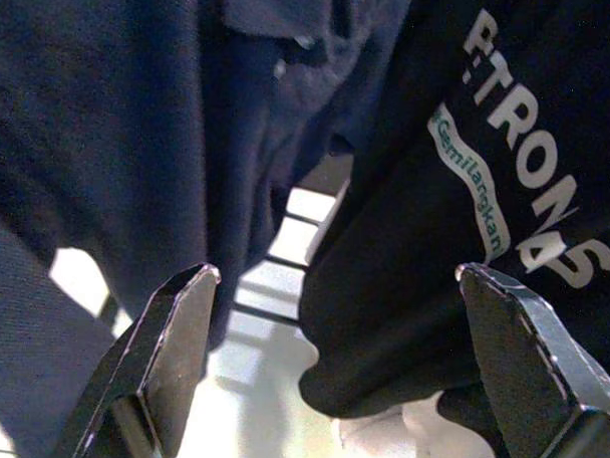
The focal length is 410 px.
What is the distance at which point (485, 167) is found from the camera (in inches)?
13.23

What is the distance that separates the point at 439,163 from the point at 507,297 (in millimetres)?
318

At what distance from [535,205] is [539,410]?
0.262 m

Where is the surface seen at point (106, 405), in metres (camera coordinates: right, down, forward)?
(-0.032, 0.029, 0.065)

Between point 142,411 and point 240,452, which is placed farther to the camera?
point 240,452

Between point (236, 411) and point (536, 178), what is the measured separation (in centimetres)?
68.8

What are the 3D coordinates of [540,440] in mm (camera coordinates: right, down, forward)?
(43, 39, 74)

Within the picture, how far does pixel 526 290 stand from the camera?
8.7cm

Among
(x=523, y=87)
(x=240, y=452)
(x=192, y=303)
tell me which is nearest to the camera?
(x=192, y=303)

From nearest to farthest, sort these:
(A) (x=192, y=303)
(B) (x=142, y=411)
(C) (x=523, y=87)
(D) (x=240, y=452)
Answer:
1. (B) (x=142, y=411)
2. (A) (x=192, y=303)
3. (C) (x=523, y=87)
4. (D) (x=240, y=452)

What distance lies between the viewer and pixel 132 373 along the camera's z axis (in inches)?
2.68

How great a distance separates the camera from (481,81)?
0.336 metres

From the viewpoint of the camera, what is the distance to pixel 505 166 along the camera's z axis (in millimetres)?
319

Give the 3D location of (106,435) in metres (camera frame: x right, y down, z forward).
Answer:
(-0.031, 0.033, 0.063)

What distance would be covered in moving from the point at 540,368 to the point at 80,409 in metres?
0.080

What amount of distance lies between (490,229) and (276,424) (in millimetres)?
616

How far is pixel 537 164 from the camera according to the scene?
0.972 feet

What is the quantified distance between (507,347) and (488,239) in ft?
0.905

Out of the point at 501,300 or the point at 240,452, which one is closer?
the point at 501,300

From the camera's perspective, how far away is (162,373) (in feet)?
0.237

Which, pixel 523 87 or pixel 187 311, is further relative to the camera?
pixel 523 87

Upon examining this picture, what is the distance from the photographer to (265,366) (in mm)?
821

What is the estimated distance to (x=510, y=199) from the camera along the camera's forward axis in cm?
31.7
